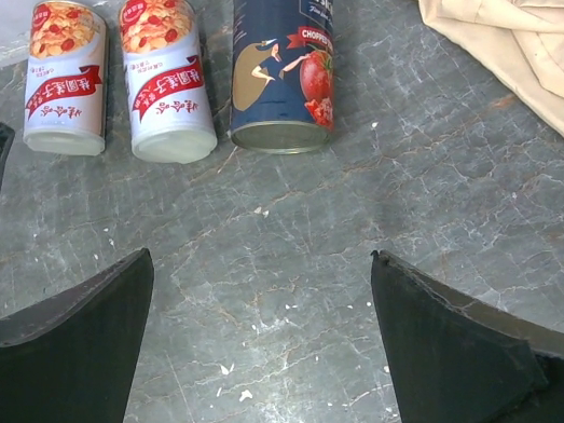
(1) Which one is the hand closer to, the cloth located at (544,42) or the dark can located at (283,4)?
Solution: the dark can
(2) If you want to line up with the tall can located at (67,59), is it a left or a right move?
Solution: left
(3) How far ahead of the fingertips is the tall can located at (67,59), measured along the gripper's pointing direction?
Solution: 0.243 meters
